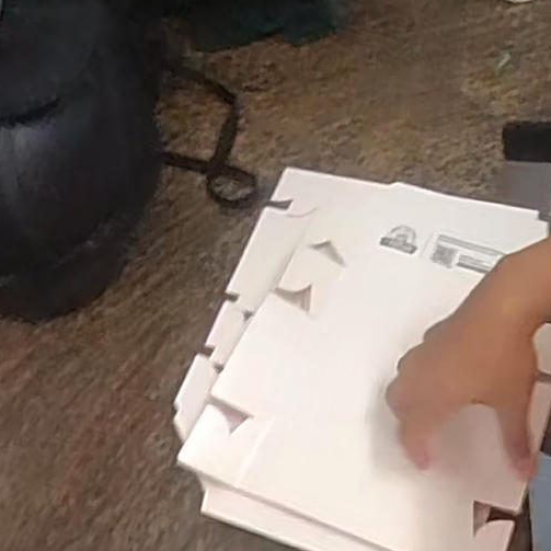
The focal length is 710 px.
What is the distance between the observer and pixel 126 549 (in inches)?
25.81

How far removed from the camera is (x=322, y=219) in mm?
738

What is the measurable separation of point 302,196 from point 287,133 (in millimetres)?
134

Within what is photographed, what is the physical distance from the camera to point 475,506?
21.73 inches

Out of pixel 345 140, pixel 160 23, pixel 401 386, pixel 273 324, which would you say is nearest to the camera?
pixel 401 386

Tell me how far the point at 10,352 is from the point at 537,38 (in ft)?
2.302

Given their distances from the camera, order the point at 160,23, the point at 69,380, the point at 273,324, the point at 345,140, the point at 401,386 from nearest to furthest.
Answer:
the point at 401,386 → the point at 273,324 → the point at 69,380 → the point at 345,140 → the point at 160,23

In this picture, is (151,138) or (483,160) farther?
(151,138)

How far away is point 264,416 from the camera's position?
647 millimetres

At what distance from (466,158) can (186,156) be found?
329 millimetres

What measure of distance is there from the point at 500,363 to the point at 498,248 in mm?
222

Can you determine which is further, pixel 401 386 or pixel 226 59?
pixel 226 59

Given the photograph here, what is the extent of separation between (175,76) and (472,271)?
45.7 cm

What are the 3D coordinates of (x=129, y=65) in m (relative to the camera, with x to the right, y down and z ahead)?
(-0.165, -0.248, 0.869)

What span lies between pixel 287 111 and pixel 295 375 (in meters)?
0.357

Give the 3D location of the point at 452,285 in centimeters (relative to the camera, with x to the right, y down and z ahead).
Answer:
(17.5, 1.0, 67.8)

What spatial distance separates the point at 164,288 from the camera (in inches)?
30.79

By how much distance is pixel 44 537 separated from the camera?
67.7cm

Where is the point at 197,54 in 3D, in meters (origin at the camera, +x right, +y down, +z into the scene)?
(-0.097, -0.291, 0.955)

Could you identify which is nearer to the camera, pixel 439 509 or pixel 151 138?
pixel 439 509

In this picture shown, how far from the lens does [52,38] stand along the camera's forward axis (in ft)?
2.596

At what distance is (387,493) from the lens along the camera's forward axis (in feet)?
1.892

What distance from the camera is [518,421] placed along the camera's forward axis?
1.670ft
